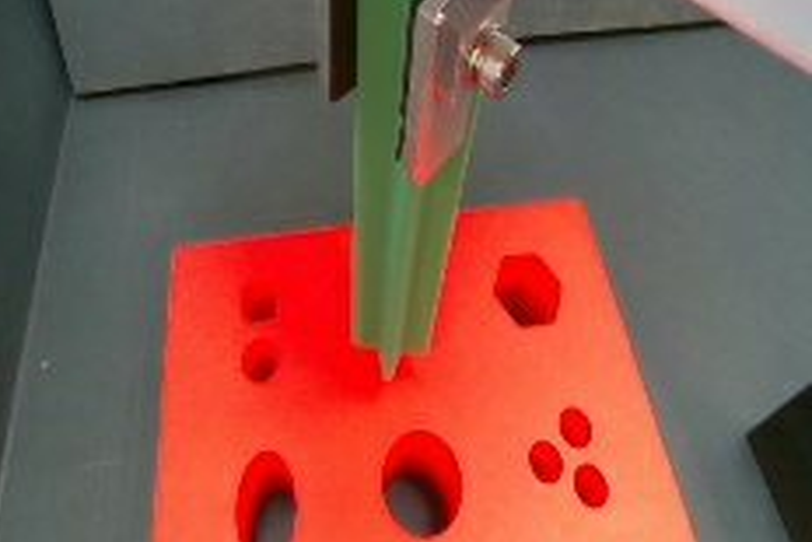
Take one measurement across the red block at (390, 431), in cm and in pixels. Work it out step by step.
Real size ≈ 22.8 cm
Opposite edges: (162, 431), (656, 431)
Size in the image = 656 - 162 = 494 px
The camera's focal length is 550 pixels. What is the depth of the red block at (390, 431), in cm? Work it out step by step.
Depth = focal length · real size / size in the image = 550 · 22.8 / 494 = 25.4 cm
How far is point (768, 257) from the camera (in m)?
0.351
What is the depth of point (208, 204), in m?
0.372
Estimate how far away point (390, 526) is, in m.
0.234
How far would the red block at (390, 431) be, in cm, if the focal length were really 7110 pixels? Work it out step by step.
Depth = focal length · real size / size in the image = 7110 · 22.8 / 494 = 328.2 cm
